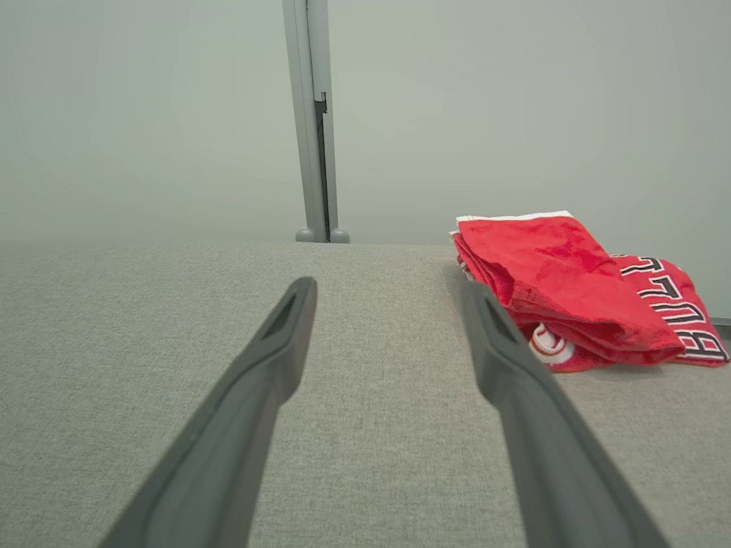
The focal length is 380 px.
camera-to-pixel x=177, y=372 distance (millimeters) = 285
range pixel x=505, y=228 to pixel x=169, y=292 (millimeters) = 333
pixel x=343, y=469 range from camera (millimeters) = 222
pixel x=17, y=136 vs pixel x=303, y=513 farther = pixel x=17, y=136
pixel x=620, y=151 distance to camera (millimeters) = 621
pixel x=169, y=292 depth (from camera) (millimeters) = 375
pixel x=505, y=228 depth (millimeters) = 357
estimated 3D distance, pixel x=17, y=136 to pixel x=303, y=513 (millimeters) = 912
